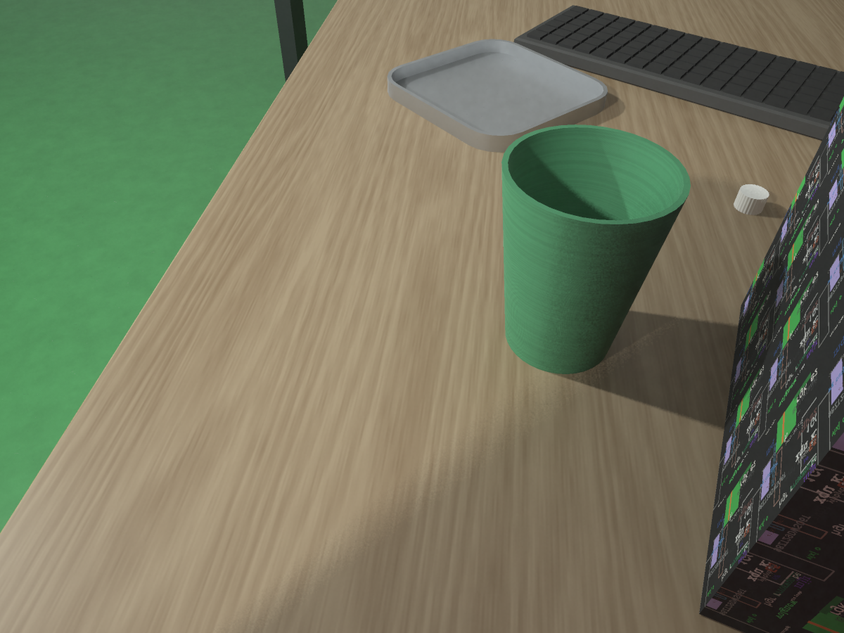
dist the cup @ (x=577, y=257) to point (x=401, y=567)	15.9 centimetres
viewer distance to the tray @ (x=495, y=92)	61.0 centimetres
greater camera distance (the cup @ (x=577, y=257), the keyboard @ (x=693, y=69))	The keyboard
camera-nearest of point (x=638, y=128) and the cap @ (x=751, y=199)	The cap @ (x=751, y=199)
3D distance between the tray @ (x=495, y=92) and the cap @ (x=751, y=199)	25.6 centimetres
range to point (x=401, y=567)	28.1 centimetres
